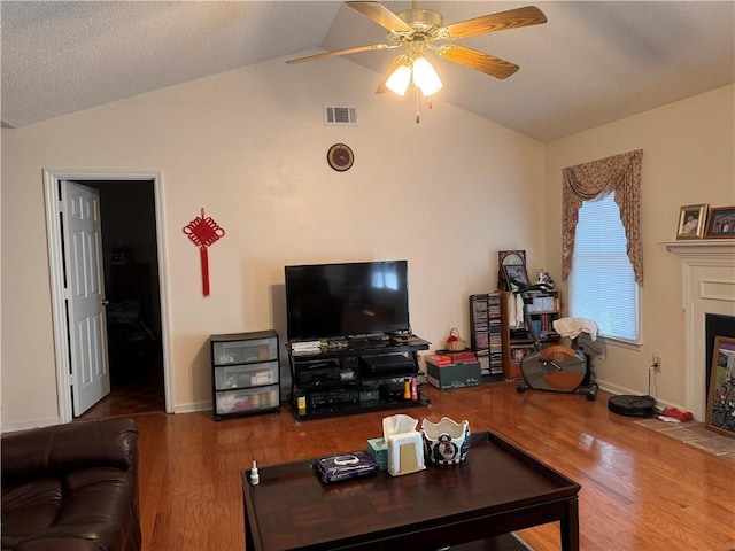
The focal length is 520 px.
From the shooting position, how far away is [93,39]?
10.2 feet

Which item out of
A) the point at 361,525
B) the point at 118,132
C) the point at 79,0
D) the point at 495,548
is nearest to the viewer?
the point at 361,525

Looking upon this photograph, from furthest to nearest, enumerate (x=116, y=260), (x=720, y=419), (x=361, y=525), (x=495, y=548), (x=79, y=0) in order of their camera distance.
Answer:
(x=116, y=260)
(x=720, y=419)
(x=79, y=0)
(x=495, y=548)
(x=361, y=525)

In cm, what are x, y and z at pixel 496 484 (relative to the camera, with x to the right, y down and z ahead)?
(49, 79, 198)

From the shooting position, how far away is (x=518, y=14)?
237 cm

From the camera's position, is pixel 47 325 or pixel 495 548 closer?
pixel 495 548

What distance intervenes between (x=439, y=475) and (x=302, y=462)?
564mm

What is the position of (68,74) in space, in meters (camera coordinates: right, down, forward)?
(-1.99, -1.34, 3.47)

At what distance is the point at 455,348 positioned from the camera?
202 inches

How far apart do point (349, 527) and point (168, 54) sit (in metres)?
3.43

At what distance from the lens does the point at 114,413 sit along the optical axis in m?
4.52

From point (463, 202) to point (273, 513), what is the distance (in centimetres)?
400

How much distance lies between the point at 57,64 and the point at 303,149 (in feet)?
6.62

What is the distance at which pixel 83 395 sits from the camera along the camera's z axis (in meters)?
4.50

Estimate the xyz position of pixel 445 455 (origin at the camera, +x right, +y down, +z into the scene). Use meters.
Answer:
(0.32, 0.74, 2.13)

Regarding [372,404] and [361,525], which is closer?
[361,525]

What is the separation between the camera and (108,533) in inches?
67.6

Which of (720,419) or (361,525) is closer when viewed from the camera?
(361,525)

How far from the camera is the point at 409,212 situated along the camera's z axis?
5094mm

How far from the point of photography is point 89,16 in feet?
9.36

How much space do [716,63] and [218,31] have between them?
334 centimetres

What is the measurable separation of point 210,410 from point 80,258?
1.76m

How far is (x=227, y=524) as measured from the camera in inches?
103
